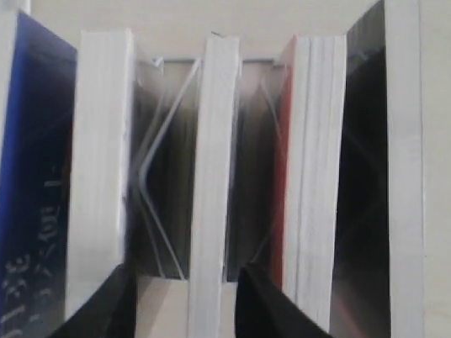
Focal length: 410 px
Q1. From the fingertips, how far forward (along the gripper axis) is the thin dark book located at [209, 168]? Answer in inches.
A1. Something like 1in.

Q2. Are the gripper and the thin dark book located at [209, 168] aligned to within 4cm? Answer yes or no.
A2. yes

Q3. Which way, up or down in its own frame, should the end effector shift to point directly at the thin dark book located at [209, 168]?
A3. It's up in the gripper's frame.

